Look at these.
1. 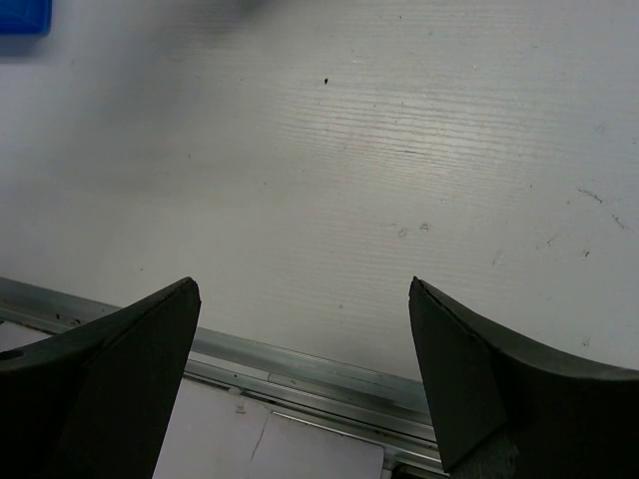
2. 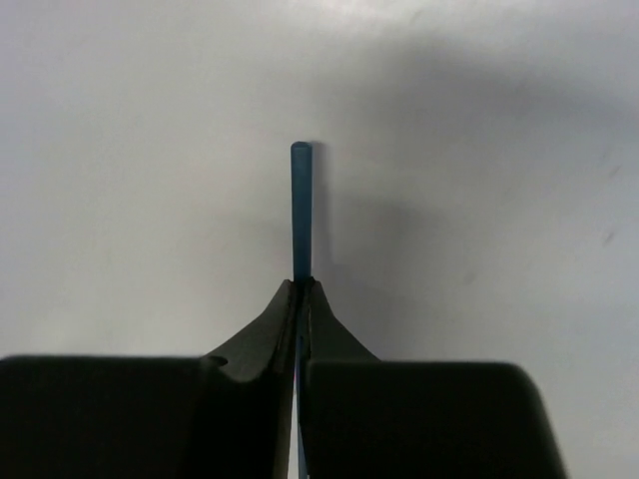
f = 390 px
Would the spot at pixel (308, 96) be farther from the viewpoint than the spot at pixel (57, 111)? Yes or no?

no

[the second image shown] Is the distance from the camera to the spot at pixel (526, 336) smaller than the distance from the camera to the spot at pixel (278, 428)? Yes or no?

no

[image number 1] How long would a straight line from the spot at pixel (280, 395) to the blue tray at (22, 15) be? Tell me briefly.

Just about 37.6 cm.

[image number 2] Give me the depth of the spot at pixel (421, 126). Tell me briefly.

Depth: 13.3 cm.

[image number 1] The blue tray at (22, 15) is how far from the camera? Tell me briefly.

32.3 cm from the camera.

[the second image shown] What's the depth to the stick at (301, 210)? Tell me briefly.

Close to 14.7 cm.

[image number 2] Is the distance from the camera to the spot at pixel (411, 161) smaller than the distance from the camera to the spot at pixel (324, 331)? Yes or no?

no

